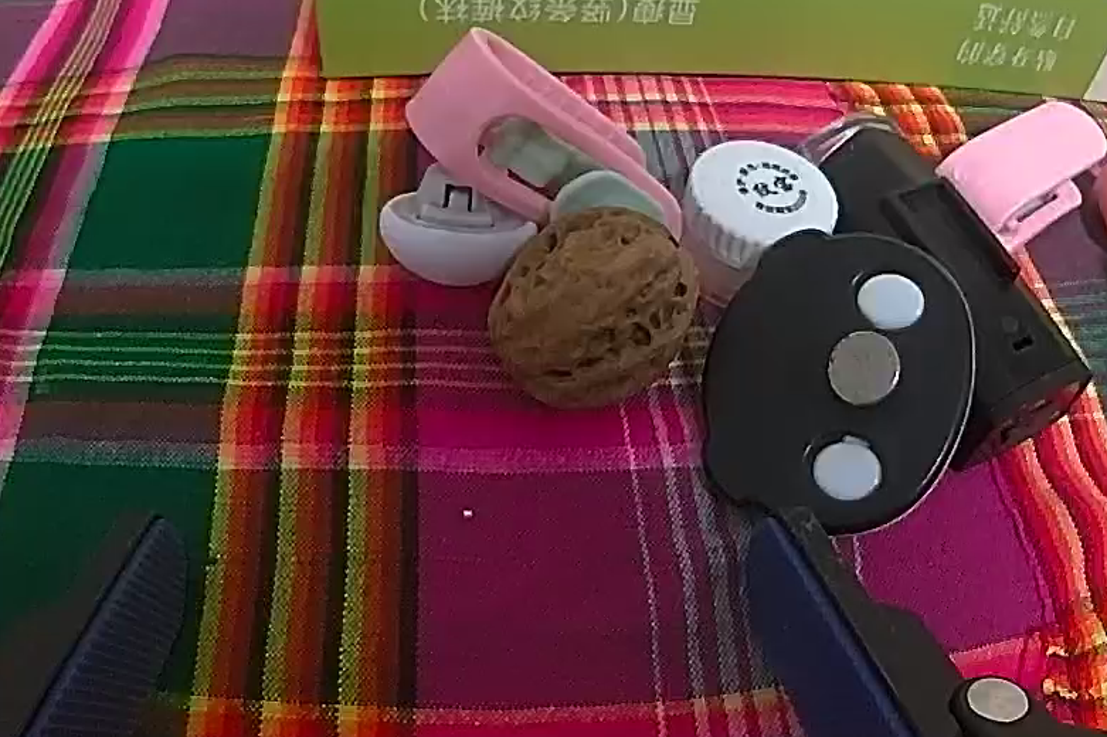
The way the black oval disc must go, vertically in the frame, to land at the empty green tray box at pixel x=725, y=2 is up.
Relative to the large walnut, the black oval disc is on the right in the image.
Pushing the black oval disc to the empty green tray box at pixel x=725, y=2 moves it, in depth from the camera, farther
Horizontal centring requires the white cap at pixel x=759, y=209 to move toward the left.
Going from the empty green tray box at pixel x=725, y=2 to the large walnut at pixel x=594, y=305 in camera left/right, up/down and forward/back terms: 3.7 cm to the left, 6.3 cm down and 5.4 cm back.
The white cap at pixel x=759, y=209 is the target; the vertical direction the empty green tray box at pixel x=725, y=2 needs to travel in the image is down.
